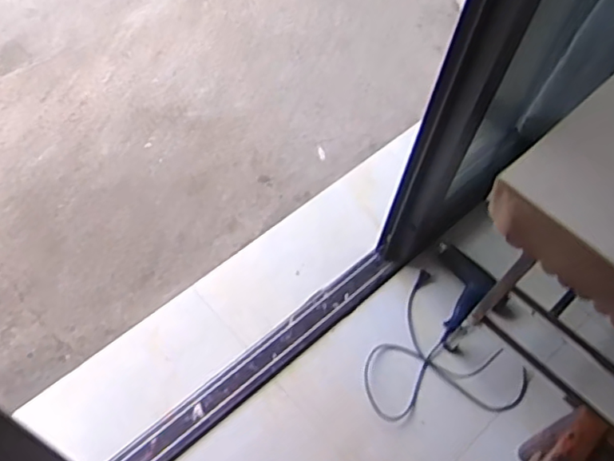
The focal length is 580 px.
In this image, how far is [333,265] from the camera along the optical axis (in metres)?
1.622

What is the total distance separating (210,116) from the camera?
6.191ft

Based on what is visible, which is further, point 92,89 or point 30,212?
point 92,89

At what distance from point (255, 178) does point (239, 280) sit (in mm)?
390

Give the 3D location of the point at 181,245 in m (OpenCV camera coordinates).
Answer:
(-0.363, 0.044, 1.656)

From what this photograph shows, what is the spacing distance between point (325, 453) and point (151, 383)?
17.79 inches

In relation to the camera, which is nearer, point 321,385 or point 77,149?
point 321,385

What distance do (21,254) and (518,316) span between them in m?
1.329

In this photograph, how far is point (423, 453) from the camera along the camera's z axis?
1344mm

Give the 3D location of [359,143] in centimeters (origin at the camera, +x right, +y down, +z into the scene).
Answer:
(16.9, -28.1, 190.5)

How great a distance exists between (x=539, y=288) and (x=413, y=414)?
0.416 m

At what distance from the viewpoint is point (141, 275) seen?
1596mm

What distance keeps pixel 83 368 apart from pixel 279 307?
509mm

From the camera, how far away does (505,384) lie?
4.705 feet

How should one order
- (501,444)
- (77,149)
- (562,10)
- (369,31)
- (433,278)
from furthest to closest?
1. (369,31)
2. (77,149)
3. (433,278)
4. (501,444)
5. (562,10)

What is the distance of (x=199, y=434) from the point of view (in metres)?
1.328

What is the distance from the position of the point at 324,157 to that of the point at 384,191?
274mm

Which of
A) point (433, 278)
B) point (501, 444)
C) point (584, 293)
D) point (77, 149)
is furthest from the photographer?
point (77, 149)

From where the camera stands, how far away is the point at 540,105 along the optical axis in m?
1.451

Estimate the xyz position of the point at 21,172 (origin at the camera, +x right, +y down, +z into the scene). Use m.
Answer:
(-0.870, -0.175, 1.725)

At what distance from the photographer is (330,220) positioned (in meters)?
1.657

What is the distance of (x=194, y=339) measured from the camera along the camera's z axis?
143.8cm
